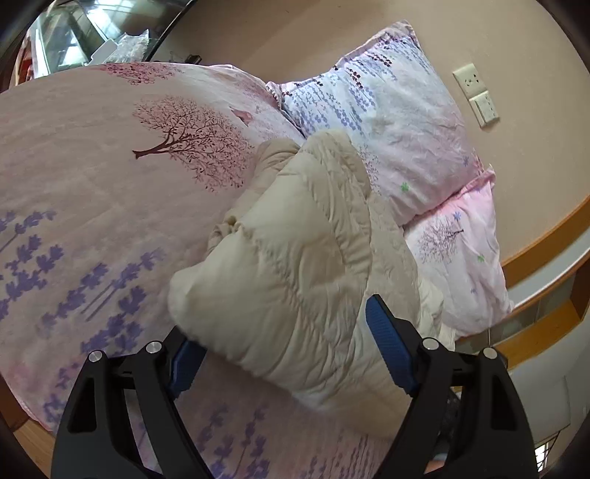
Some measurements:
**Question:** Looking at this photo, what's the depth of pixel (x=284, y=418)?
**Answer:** 118 mm

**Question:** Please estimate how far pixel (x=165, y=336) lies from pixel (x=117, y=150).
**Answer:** 119 mm

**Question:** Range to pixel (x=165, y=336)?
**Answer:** 93 mm

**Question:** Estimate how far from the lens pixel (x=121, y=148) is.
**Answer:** 109 mm

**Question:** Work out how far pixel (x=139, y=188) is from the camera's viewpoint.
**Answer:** 114 mm

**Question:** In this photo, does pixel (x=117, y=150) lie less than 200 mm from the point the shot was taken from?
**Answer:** Yes

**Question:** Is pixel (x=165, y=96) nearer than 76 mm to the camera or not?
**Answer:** No

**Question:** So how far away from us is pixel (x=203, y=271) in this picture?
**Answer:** 83 mm

